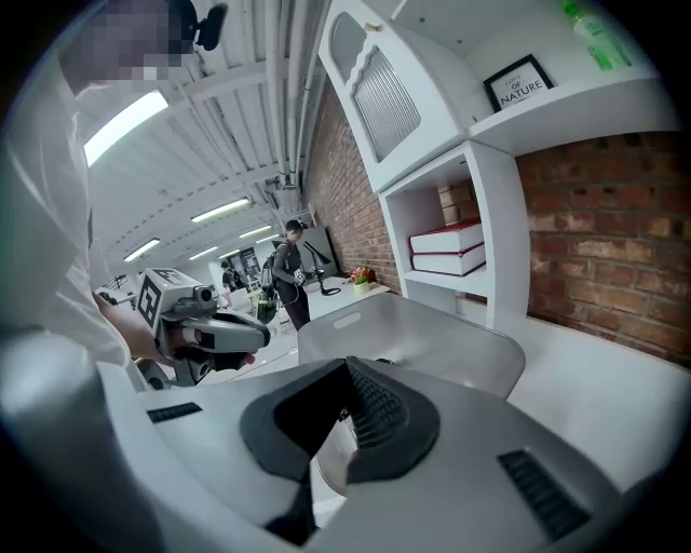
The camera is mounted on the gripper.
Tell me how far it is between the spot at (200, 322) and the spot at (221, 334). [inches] Around 1.3 inches
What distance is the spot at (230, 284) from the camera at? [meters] Around 3.462 meters
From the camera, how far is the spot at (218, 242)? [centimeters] Around 343.0 centimeters
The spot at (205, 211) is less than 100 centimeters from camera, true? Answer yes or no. No
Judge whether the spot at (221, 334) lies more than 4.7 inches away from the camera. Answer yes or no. Yes
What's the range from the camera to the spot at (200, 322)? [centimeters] Around 15.0 centimeters
